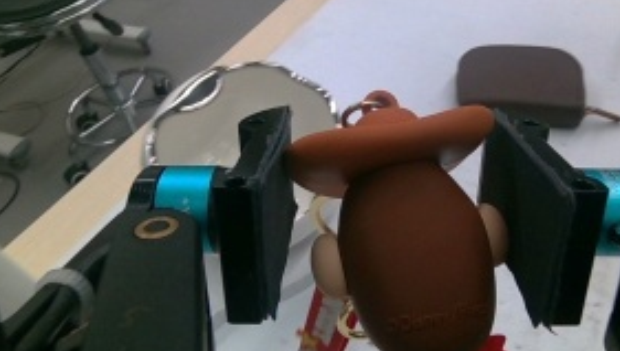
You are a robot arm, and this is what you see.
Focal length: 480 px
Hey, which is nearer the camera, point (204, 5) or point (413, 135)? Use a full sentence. In this photo, of point (204, 5) and point (413, 135), the one closer to the camera is point (413, 135).
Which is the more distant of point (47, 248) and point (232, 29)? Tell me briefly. For point (47, 248) versus point (232, 29), the deeper object is point (232, 29).
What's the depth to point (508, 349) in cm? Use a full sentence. The estimated depth of point (508, 349) from the camera is 28.9 centimeters.
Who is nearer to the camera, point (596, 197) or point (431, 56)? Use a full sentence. In this photo, of point (596, 197) and point (431, 56), the one closer to the camera is point (596, 197).
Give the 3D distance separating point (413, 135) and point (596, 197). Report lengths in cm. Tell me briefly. As the crow flies, point (413, 135) to point (596, 197) is 3.1 centimeters.
